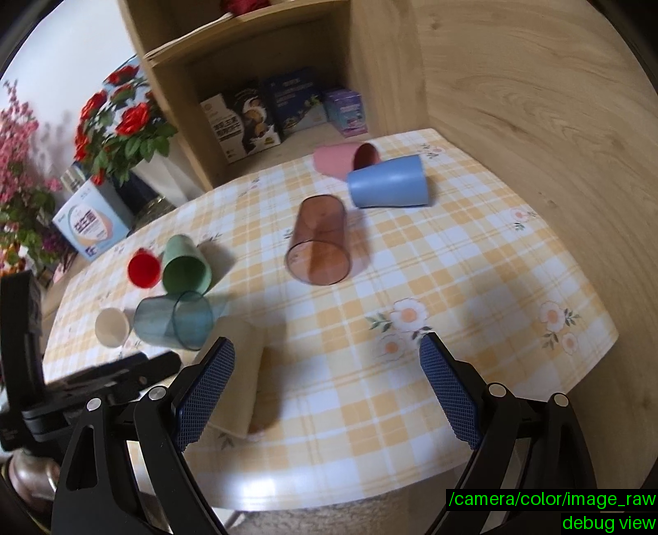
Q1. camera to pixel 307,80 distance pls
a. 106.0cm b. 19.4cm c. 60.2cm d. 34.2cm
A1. c.

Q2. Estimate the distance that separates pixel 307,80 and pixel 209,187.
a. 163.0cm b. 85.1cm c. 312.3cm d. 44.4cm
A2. d.

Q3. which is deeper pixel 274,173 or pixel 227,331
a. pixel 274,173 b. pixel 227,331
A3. a.

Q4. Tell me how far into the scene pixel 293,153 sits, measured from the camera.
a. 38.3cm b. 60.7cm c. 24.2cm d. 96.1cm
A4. b.

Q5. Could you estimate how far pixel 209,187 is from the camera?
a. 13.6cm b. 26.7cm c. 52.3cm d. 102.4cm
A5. c.

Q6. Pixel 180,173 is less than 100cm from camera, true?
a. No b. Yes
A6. b.

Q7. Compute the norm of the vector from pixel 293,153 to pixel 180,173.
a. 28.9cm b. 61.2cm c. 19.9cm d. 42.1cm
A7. a.

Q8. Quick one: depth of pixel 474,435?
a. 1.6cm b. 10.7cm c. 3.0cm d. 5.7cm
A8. d.

